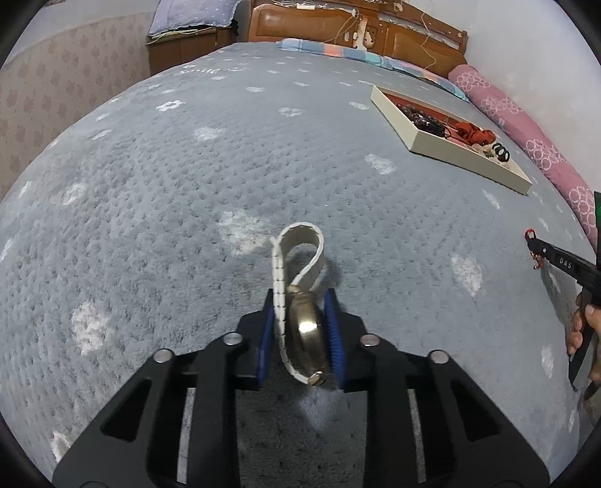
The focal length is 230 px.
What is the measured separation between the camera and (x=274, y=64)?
2.008 ft

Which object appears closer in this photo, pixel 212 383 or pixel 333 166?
pixel 212 383

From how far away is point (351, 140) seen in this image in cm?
27.0

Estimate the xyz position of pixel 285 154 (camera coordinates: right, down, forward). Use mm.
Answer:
(-16, -86, 225)

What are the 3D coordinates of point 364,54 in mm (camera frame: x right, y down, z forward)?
(384, -1114, 1033)

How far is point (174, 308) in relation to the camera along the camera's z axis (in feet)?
0.369

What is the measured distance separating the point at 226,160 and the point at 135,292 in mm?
143

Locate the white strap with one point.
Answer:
(301, 248)

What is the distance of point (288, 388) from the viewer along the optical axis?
0.320 ft

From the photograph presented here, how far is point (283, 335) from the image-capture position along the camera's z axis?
9.8 centimetres

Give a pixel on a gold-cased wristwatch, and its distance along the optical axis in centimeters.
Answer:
(306, 330), 9.1 centimeters

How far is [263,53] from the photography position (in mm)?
837

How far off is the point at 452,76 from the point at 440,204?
183.2 centimetres

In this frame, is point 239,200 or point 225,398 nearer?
point 225,398

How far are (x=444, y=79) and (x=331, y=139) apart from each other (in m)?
1.783

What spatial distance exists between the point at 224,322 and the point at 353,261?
9.2cm

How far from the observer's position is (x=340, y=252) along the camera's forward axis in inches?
6.21

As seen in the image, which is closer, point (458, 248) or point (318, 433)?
point (318, 433)

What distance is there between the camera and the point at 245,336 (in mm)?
80
